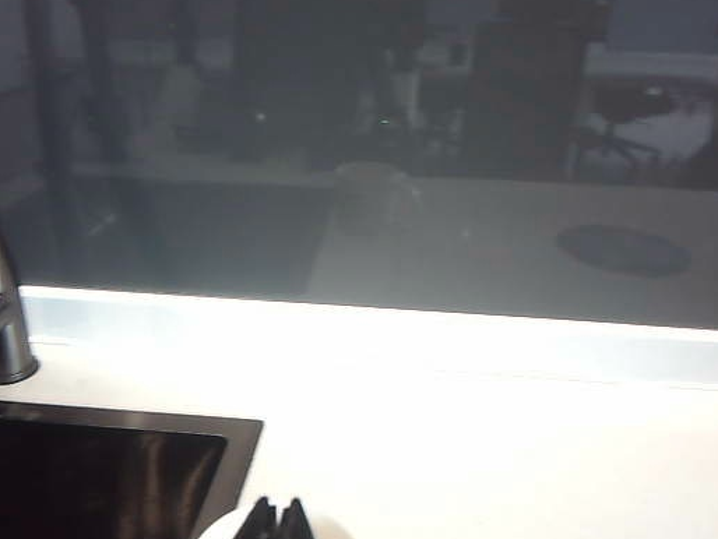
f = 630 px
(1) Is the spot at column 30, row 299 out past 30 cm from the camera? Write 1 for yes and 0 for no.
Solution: 1
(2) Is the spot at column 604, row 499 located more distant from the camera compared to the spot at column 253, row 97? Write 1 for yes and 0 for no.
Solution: 0
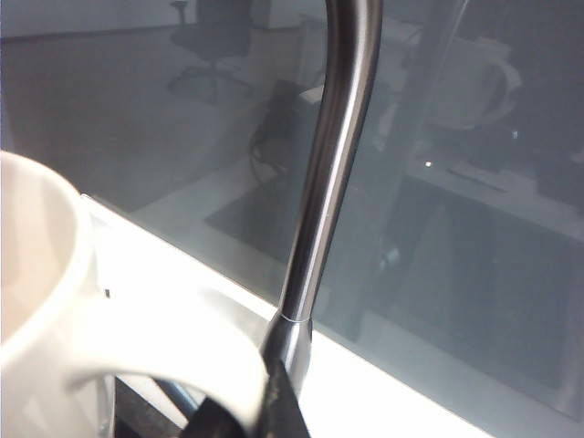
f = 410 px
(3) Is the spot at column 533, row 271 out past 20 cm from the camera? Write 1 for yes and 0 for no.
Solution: 1
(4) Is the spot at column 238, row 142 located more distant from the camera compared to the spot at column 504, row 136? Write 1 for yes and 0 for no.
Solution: 1
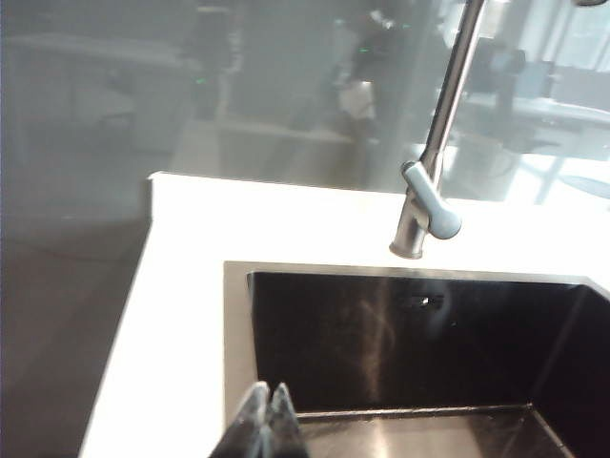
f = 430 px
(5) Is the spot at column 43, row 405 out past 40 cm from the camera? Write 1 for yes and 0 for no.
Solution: 1
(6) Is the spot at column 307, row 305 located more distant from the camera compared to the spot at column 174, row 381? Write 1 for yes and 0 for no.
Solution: 1
